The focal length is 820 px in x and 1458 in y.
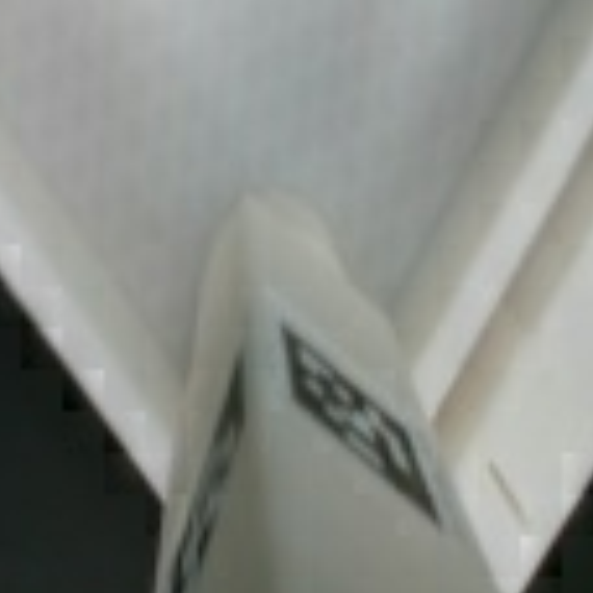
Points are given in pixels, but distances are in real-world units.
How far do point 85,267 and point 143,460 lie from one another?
0.028m

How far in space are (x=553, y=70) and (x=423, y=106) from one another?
0.029 metres

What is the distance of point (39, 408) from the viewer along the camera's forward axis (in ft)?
0.612

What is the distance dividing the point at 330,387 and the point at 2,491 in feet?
0.362

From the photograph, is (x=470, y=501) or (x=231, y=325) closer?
(x=231, y=325)

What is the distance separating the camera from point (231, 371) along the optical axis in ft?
0.336

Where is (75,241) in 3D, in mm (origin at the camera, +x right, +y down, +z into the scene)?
(-48, -7, 176)

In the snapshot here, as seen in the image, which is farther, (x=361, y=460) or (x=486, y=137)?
(x=486, y=137)

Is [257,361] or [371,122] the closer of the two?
[257,361]

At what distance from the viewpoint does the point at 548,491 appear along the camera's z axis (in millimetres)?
166

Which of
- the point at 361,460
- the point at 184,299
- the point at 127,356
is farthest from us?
the point at 184,299

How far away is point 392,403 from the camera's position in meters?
0.124

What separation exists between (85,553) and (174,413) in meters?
0.039

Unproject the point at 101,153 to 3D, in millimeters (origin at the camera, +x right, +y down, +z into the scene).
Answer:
(-43, -18, 178)

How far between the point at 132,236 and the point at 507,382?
82 millimetres

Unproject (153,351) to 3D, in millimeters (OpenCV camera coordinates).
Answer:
(-32, 7, 180)

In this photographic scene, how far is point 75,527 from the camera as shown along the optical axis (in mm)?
191

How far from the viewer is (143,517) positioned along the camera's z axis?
19.2 centimetres

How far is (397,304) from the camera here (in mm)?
186

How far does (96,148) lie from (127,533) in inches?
2.04

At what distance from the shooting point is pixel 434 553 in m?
0.090

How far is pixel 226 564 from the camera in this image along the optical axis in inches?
3.14

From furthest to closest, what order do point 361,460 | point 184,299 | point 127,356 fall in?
point 184,299 → point 127,356 → point 361,460
